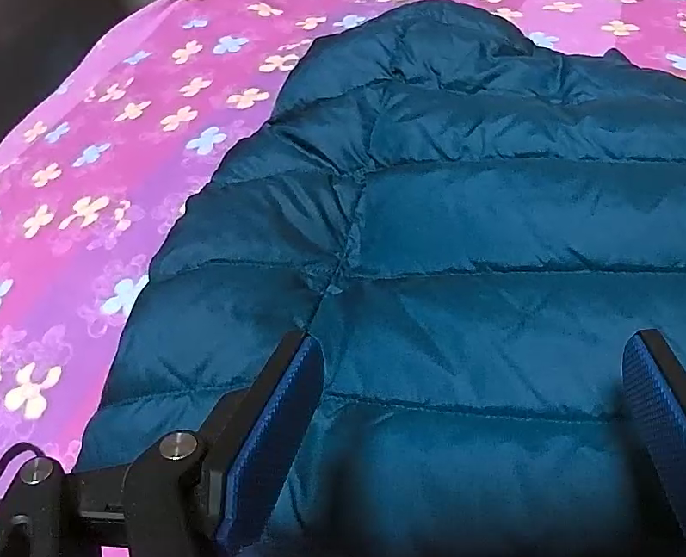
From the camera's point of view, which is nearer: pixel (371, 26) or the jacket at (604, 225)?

That would be the jacket at (604, 225).

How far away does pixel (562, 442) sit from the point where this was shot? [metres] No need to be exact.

Around 0.13 metres.

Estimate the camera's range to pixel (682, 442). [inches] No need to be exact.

The camera is 3 inches from pixel (682, 442).

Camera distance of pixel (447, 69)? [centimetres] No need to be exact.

25 centimetres, roughly.

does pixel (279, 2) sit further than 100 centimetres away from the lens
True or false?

false

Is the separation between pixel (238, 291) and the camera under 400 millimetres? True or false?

true

